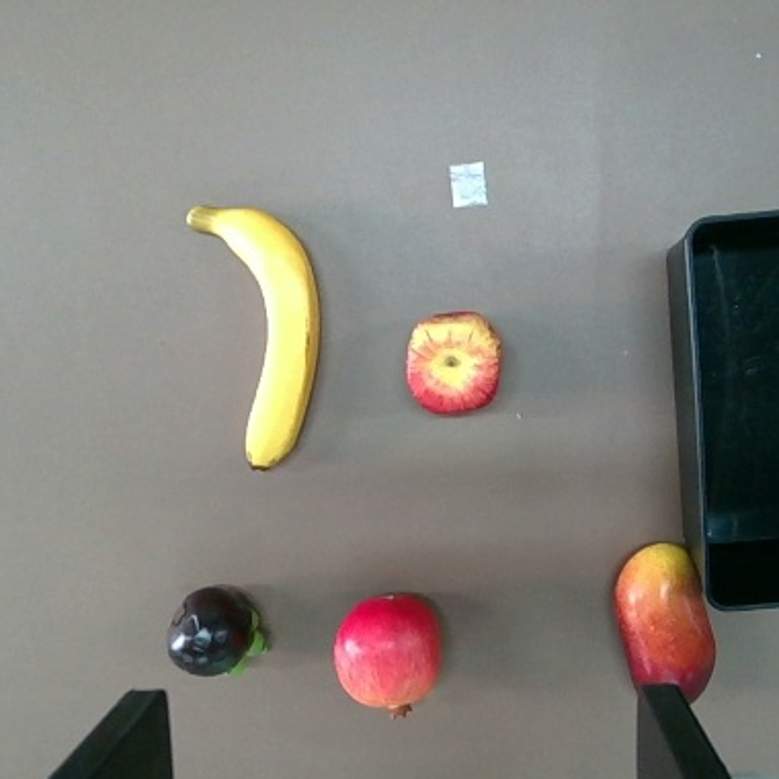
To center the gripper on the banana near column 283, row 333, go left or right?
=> left
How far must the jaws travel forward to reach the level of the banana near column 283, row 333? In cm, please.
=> 38.7
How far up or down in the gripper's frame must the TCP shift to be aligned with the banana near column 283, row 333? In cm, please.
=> up by 7.7
